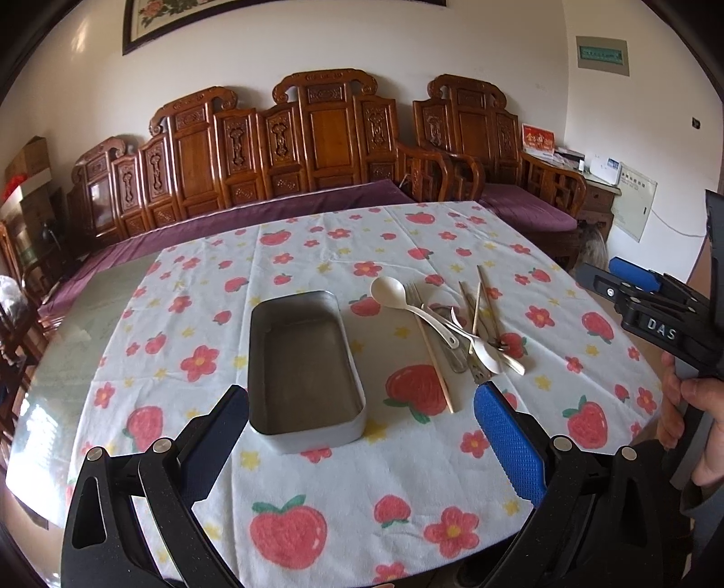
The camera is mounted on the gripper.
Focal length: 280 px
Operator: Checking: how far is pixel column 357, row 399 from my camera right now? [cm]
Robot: 32.2 cm
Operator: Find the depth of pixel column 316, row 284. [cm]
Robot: 49.9 cm
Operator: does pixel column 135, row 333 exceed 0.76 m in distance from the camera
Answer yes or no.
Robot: no
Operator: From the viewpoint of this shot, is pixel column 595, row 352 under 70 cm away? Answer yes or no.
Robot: yes
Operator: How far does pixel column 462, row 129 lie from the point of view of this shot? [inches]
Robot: 48.8 in
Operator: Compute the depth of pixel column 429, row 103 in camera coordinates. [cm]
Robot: 115.6 cm
